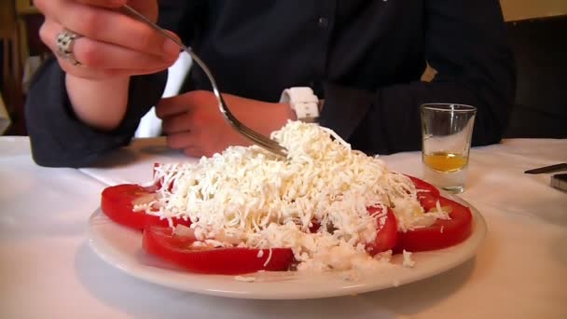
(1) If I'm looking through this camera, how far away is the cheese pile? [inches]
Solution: roughly 18.7 inches
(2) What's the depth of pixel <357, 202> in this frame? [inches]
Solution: roughly 18.1 inches
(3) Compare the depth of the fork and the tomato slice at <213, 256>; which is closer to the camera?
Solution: the tomato slice
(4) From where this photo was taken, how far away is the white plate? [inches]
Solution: roughly 15.7 inches
